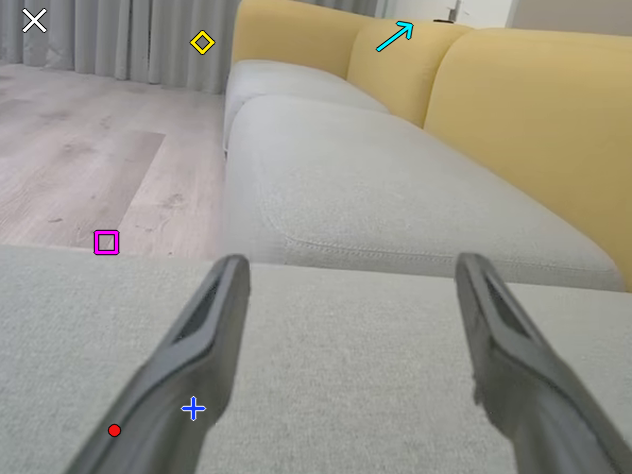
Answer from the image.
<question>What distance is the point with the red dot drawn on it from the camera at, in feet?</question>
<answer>0.2</answer>
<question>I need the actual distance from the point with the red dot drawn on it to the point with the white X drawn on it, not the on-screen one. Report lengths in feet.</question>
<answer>12.7</answer>
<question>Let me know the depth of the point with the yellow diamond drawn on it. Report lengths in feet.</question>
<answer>11.3</answer>
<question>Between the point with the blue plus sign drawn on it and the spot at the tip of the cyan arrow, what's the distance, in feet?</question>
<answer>7.0</answer>
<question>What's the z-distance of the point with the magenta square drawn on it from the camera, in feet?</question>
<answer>4.2</answer>
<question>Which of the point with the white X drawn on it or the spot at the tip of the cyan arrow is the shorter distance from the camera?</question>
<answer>spot at the tip of the cyan arrow</answer>
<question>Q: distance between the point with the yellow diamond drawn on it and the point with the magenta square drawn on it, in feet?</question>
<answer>8.4</answer>
